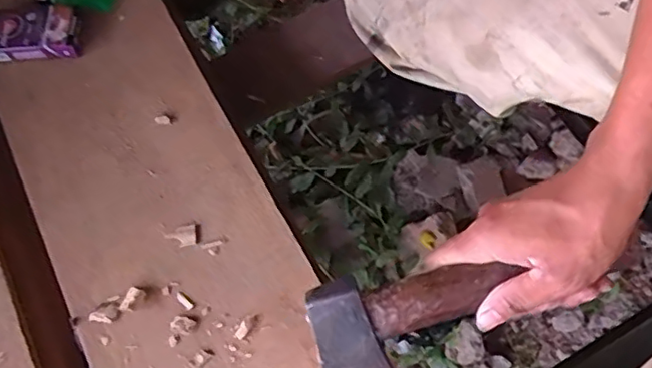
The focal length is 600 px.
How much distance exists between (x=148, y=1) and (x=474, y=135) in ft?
3.612

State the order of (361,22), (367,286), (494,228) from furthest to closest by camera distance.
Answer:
(367,286) → (361,22) → (494,228)

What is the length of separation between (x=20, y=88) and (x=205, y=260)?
260 millimetres

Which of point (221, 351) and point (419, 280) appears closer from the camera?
point (419, 280)

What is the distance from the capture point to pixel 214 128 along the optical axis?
0.566 metres

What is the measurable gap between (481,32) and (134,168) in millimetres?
322

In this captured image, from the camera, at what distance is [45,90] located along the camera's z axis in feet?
1.930

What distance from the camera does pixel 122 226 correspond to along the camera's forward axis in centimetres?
52.5

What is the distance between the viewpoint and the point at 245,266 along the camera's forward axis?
50.7 cm

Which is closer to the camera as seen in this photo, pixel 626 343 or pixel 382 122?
pixel 626 343

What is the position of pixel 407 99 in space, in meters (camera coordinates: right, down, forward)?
(0.219, -0.226, 1.601)

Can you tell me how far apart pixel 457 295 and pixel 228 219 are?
22.3cm

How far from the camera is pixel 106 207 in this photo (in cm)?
53.3

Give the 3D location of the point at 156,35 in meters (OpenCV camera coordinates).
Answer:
(-0.169, -0.148, 0.606)

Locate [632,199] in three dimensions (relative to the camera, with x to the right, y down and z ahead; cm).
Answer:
(18.2, 0.9, 34.7)

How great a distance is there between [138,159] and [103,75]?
99 millimetres

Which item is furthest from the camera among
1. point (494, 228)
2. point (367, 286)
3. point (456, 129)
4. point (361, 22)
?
point (456, 129)

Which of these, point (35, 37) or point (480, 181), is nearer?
point (35, 37)

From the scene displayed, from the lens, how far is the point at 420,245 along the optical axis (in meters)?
1.500

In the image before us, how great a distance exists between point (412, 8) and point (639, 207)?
244 millimetres

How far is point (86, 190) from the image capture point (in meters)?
0.540

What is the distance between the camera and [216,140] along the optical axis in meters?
0.558

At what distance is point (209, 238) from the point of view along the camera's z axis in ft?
1.705
